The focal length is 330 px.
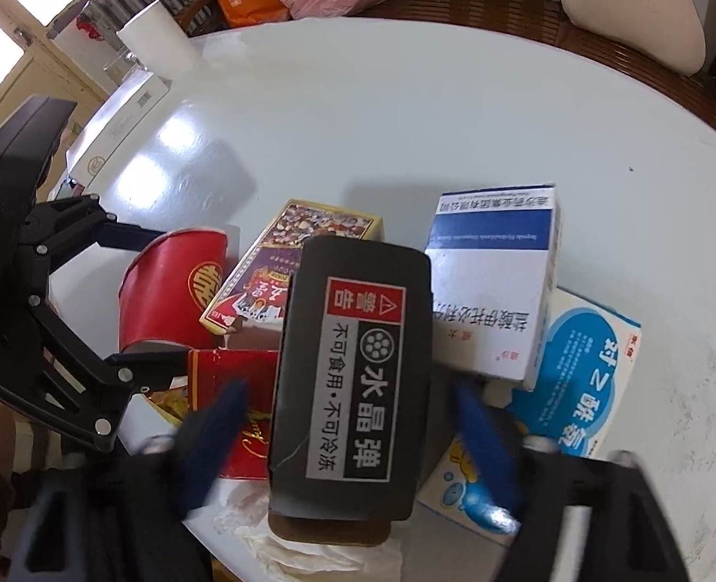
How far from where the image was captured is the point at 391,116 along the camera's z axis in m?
0.208

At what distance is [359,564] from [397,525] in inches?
1.12

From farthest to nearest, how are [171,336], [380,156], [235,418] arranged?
[380,156] → [171,336] → [235,418]

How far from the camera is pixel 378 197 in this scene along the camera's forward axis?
18.8cm

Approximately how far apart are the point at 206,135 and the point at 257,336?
0.780 ft

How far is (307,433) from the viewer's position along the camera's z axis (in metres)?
0.095

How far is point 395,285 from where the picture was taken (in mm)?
113

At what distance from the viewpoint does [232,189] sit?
0.227 m

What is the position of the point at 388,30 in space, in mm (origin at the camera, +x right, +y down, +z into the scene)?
(33, -262, 253)

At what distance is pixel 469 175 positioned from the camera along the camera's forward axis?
0.177m

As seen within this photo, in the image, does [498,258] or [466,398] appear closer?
[466,398]

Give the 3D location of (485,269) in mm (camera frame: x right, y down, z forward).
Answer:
(51, -9, 125)

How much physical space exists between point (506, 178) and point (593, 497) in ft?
0.546

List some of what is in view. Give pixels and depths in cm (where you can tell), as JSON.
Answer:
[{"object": "white-and-blue carton", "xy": [494, 284], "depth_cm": 12.0}, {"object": "crumpled tissue", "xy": [328, 556], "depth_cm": 10.7}, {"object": "light-blue medicine box", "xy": [585, 370], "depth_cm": 10.8}, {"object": "cushion", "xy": [632, 11]}, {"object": "paper roll", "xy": [157, 39]}, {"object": "long white box", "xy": [119, 112], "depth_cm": 31.2}]

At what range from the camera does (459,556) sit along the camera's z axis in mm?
114

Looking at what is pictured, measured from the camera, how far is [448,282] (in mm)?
134

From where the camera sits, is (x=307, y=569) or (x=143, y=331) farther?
(x=143, y=331)

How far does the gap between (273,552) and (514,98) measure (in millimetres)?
309
